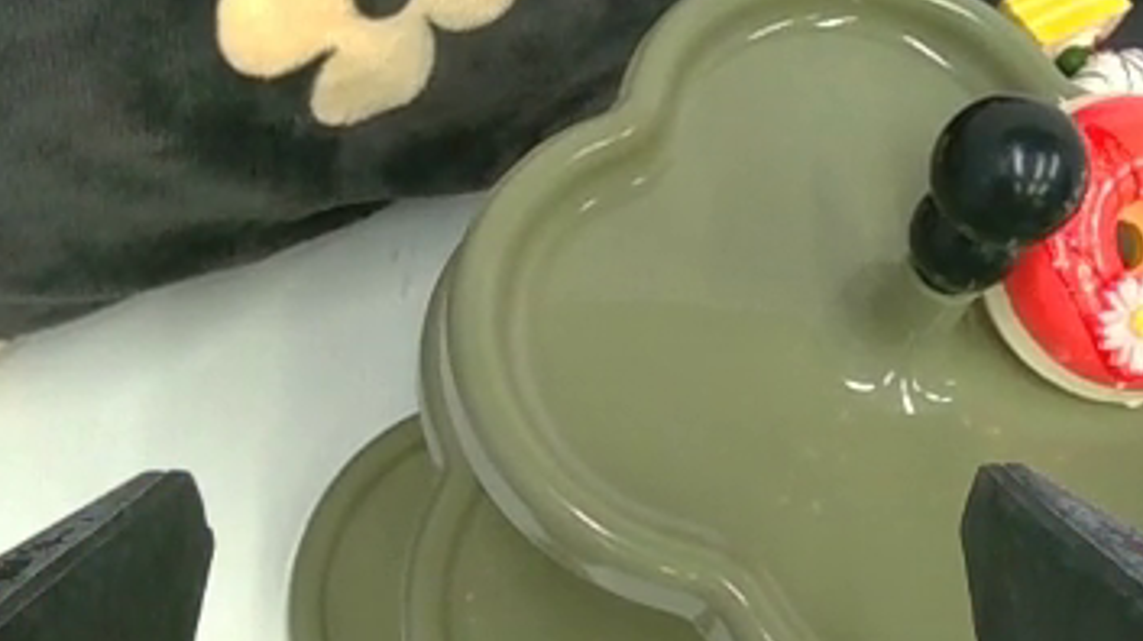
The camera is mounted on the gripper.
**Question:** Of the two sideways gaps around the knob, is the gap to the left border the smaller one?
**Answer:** no

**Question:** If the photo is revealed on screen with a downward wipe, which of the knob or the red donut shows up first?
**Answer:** the knob

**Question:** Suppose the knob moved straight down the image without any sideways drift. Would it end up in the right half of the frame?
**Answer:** yes

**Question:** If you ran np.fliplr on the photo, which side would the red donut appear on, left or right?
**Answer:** left

